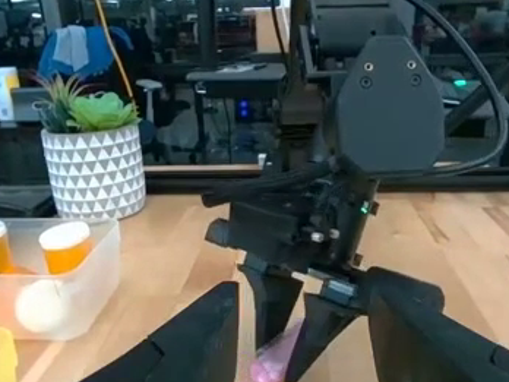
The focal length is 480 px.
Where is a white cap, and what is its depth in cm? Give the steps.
Location: (65, 234)
Endpoints: (39, 244), (88, 228)
Span in pixels = √((88 − 39)² + (244 − 228)²) = 52 px
True span ≈ 4.6 cm
Depth = focal length × true span / span in pixels = 480 × 4.6 / 52 = 42.5 cm
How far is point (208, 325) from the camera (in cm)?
8.1
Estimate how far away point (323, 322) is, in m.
0.325
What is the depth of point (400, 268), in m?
0.513
